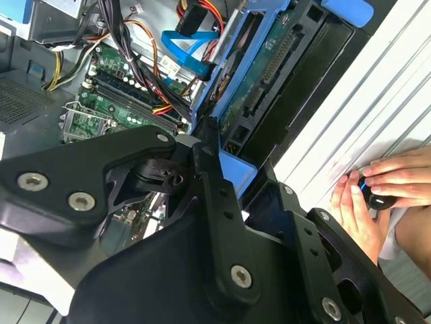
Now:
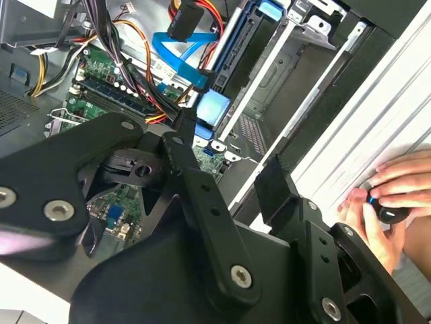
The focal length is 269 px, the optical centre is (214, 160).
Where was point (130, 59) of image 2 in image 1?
[139, 55]
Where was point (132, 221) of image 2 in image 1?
[138, 209]
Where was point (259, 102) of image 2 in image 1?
hidden
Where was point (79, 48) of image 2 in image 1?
[92, 45]
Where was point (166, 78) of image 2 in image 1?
[171, 73]
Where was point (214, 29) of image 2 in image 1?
[215, 28]
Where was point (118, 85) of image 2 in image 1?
[127, 80]
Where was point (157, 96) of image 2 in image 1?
[165, 89]
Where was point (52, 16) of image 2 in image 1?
[75, 16]
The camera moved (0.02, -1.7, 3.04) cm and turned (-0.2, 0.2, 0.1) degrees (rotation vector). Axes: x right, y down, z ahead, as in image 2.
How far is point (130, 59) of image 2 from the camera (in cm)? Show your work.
Match in image 1: (139, 55)
Lens distortion: small
Without the rotation = (139, 55) rotated by (0.2, -0.2, -0.1) degrees = (138, 54)
Parallax in x = 138 - 130 = 8 px, too small to triangulate
Depth ≈ 29.0 cm
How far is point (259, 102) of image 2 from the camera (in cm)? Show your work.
Match in image 1: hidden, so can't triangulate
Depth ≈ 37.2 cm
